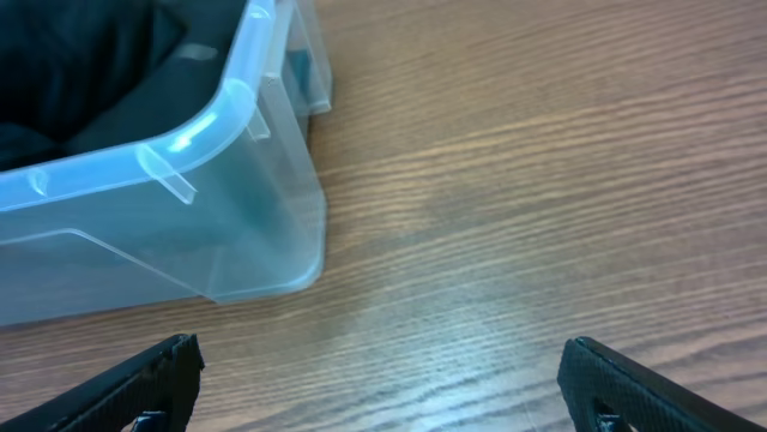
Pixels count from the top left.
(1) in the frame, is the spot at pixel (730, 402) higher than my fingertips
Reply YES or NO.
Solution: NO.
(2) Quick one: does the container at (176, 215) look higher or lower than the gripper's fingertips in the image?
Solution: The container at (176, 215) is higher in the image.
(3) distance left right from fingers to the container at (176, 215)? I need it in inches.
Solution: 3.3 inches to the left, approximately.
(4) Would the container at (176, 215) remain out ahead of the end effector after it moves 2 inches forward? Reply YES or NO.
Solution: YES
